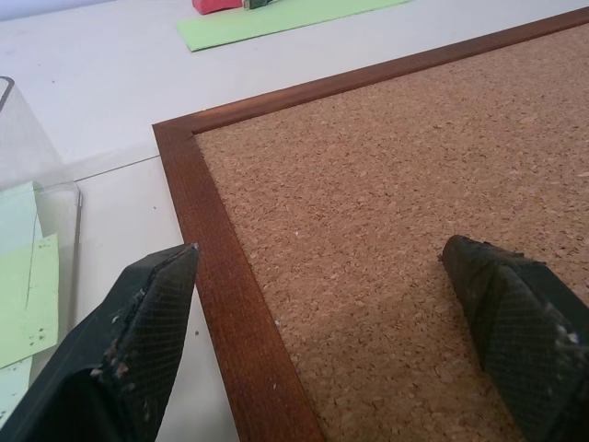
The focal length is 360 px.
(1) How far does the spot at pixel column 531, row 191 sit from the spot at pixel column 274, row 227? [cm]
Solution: 9.2 cm.
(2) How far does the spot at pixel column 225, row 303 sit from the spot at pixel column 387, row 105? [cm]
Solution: 13.0 cm.
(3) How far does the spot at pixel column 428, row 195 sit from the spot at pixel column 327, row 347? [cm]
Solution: 7.0 cm.
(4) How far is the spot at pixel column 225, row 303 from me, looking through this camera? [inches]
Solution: 4.2 in.
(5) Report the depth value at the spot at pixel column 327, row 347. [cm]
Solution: 9.3 cm.
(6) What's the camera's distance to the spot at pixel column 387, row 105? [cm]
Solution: 18.1 cm.
